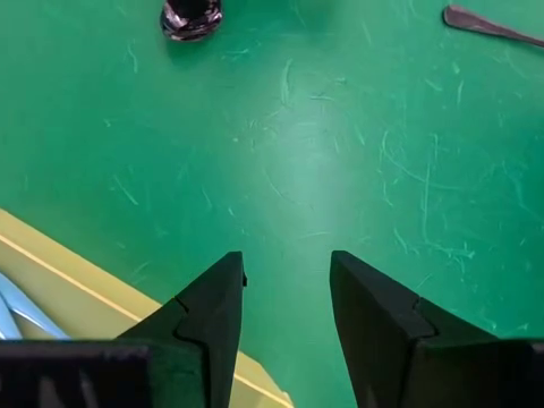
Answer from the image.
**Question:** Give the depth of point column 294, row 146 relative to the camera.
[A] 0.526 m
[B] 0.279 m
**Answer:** B

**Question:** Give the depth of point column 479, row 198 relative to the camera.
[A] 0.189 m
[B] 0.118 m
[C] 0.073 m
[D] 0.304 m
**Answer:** D

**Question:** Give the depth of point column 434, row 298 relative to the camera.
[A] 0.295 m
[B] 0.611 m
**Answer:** A

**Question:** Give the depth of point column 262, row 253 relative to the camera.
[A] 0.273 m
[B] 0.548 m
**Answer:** A

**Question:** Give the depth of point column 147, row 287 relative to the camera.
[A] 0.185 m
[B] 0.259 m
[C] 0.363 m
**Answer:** B

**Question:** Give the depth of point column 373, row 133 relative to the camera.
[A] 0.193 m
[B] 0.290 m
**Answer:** B

